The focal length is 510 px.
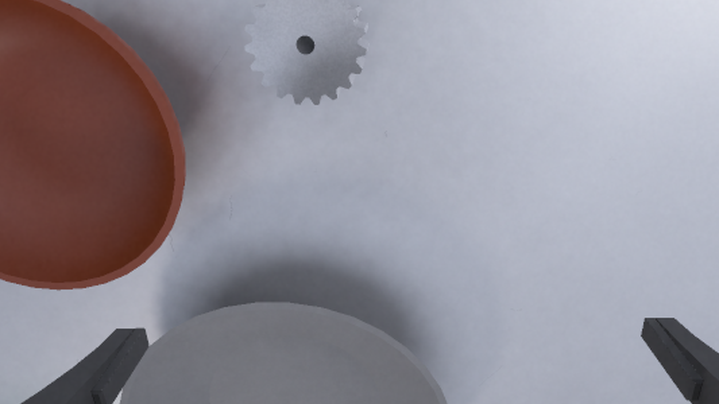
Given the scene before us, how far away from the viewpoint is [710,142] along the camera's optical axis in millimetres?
186

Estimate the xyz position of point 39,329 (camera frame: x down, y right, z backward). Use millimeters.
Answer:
(57, -142, -237)

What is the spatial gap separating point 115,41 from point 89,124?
0.051 metres

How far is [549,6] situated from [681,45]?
4.9 centimetres

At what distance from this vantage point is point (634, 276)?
8.28 inches

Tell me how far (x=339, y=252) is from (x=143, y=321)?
0.094 metres

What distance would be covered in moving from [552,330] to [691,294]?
6.0 centimetres

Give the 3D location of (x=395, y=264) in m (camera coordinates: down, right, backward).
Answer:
(0.026, 0.015, -0.214)

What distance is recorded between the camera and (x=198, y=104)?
0.626 ft

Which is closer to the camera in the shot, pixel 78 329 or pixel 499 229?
pixel 499 229

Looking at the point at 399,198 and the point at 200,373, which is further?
the point at 200,373

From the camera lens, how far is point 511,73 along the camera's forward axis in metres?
0.180

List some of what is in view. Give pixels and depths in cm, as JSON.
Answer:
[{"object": "plate", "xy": [281, 375], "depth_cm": 23.5}, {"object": "bowl", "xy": [54, 142], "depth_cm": 19.6}]

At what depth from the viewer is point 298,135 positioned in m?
0.194

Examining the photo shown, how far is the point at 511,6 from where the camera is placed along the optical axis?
0.171 meters

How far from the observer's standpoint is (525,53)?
0.177 metres

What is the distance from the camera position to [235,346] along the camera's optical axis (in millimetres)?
229
